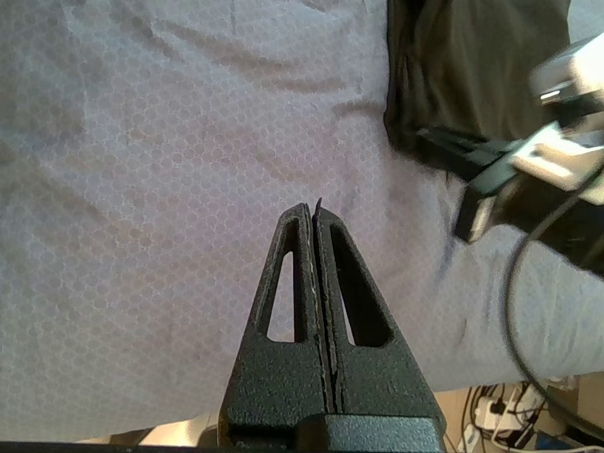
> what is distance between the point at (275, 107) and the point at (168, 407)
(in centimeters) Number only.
22.4
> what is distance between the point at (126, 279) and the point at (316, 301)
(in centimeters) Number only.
18.4
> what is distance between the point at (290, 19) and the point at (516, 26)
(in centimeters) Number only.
24.1
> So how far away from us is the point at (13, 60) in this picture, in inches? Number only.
8.4
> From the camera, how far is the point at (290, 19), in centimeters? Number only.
28.8
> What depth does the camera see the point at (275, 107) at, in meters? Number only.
0.284
